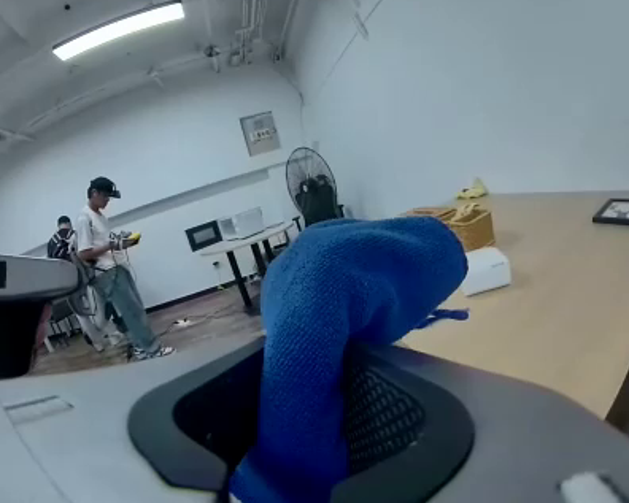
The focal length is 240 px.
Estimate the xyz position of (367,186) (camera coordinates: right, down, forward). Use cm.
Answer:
(54.1, -65.1, 233.2)

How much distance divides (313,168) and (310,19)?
169.6 centimetres

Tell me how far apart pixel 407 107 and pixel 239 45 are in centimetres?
257.7

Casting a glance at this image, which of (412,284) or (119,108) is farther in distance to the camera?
(119,108)

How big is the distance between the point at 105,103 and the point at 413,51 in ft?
12.91

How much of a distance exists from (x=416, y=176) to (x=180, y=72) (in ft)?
11.31

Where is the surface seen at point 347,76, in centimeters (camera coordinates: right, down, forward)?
(31.1, -158.9, 185.3)

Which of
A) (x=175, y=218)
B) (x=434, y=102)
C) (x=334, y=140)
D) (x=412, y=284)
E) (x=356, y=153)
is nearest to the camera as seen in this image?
(x=412, y=284)

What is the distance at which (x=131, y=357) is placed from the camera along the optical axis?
194.6 cm

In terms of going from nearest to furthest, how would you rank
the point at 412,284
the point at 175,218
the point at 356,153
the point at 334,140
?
the point at 412,284, the point at 356,153, the point at 334,140, the point at 175,218

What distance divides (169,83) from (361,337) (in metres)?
4.04

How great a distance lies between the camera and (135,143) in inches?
103.77

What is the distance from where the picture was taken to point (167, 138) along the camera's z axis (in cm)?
275.9

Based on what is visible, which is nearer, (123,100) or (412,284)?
(412,284)

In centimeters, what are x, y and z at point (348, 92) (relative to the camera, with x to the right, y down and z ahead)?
(33.1, -147.6, 194.8)

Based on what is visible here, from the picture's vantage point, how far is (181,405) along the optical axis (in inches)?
2.18

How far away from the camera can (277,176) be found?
10.814ft

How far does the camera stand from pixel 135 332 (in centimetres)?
191.9

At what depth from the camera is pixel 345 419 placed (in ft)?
0.30

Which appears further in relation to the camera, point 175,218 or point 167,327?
point 175,218

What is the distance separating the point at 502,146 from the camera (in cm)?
90.2

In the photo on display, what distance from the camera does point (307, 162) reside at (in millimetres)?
2451

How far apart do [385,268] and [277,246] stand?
125.36 inches
